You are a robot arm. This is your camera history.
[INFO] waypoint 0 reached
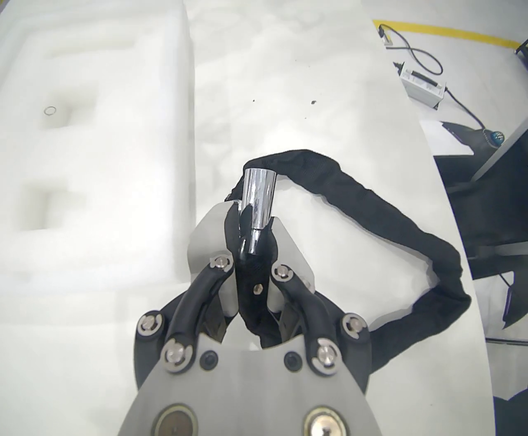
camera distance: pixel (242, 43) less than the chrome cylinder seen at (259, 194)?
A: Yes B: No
B
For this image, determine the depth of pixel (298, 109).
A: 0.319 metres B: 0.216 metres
B
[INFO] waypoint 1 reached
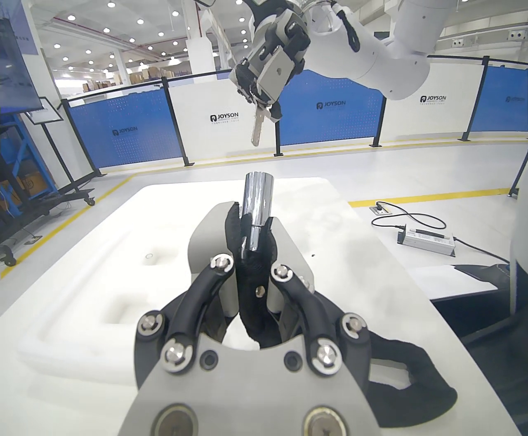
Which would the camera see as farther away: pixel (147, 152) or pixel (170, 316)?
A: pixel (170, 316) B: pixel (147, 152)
B
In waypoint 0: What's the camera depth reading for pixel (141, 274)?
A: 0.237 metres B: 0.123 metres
B
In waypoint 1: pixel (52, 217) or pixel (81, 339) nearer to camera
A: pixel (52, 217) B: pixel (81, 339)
B
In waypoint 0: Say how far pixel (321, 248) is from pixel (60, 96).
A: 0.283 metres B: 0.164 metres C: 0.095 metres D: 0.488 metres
A
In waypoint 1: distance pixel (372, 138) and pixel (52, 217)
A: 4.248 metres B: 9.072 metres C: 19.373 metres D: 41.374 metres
A
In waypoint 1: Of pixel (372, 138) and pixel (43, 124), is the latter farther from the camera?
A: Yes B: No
B
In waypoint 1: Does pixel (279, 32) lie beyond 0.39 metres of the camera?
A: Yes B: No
B
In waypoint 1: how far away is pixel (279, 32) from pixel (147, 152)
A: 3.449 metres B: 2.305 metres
A
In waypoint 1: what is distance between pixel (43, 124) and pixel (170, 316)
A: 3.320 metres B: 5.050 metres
A
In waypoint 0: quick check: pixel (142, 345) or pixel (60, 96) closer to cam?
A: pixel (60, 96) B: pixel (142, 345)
B
